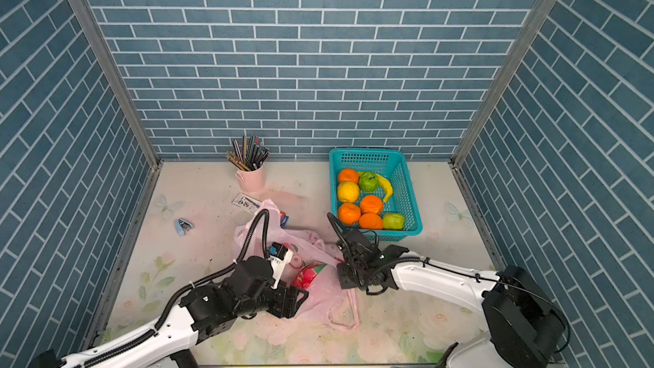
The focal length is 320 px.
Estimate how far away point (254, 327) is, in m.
0.84
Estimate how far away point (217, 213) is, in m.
1.08
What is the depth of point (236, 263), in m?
0.58
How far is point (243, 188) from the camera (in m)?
1.13
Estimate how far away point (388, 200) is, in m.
1.11
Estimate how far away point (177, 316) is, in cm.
52.3
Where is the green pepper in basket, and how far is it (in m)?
(369, 180), 1.097 m
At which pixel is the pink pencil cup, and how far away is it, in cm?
(251, 182), 108.1 cm
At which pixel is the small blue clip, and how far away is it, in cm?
(181, 225), 102.3 cm
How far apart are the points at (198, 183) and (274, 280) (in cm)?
58.5
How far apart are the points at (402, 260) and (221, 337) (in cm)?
52.1
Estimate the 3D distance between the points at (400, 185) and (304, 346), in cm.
59.5
